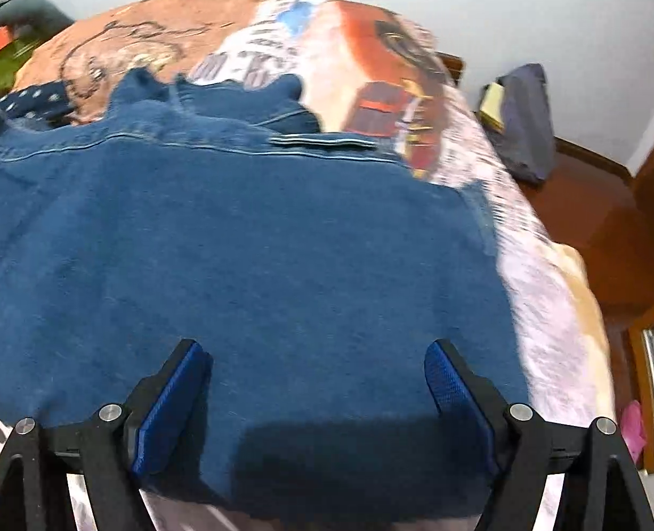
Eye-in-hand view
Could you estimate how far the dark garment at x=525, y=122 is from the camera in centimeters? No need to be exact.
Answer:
100
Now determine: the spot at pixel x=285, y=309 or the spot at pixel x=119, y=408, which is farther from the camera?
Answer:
spot at pixel x=285, y=309
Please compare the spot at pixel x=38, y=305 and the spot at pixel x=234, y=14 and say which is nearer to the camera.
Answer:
spot at pixel x=38, y=305
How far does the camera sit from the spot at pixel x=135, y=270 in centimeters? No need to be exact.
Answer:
14
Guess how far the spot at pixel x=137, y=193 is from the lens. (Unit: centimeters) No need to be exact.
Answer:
17
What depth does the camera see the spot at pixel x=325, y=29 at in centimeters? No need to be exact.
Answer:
38
